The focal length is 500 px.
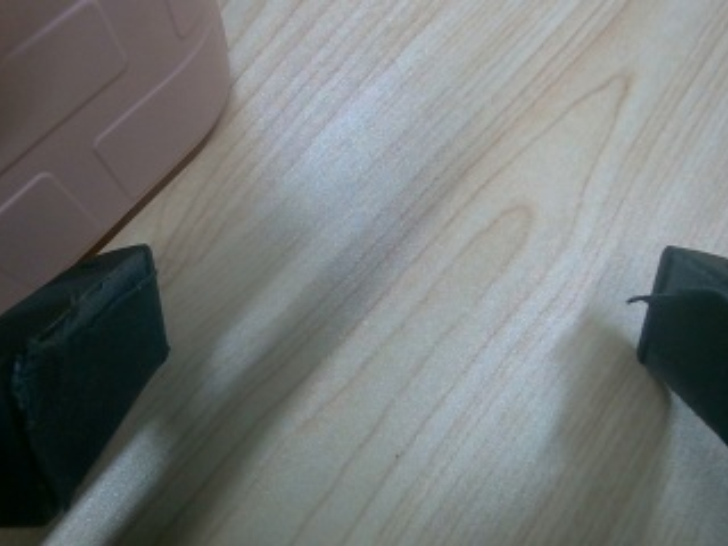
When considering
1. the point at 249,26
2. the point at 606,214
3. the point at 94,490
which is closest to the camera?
the point at 94,490

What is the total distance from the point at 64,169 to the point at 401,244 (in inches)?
2.48

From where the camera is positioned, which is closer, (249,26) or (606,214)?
(606,214)

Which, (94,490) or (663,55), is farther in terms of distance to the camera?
(663,55)

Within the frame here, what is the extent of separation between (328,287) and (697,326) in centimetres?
6.4

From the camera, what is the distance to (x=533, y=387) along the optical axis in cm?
9.3

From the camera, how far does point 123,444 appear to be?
0.293ft

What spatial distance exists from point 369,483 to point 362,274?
40 mm

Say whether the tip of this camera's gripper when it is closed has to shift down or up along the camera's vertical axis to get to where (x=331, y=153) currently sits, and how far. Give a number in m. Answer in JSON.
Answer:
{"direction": "up", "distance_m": 0.029}

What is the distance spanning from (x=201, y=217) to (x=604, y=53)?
10.9cm

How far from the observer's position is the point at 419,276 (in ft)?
0.34

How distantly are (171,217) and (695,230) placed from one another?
0.11 meters

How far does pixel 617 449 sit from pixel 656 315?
0.086 ft

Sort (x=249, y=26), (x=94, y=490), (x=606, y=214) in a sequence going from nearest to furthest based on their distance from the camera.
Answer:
1. (x=94, y=490)
2. (x=606, y=214)
3. (x=249, y=26)

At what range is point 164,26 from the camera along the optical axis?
84 mm

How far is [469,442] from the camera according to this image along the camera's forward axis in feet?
0.29

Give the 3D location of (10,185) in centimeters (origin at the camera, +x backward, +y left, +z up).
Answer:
(-7.4, 5.4, 1.3)

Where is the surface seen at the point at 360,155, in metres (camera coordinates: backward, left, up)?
(-0.113, 0.001, 0.027)

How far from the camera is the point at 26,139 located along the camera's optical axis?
72mm

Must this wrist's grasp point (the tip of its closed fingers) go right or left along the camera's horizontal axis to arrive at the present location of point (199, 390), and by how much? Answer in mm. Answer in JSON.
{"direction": "left", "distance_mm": 41}

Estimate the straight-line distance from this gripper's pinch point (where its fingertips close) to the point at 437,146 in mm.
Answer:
32

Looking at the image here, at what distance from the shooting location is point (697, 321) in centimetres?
7.4

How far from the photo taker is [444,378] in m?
0.09

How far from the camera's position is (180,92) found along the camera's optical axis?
3.78 inches

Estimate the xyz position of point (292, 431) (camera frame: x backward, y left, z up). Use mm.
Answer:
(-90, 13, -29)

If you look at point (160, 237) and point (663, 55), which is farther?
point (663, 55)

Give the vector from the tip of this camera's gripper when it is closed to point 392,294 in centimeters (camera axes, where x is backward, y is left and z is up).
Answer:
(1.1, 0.4, -0.2)
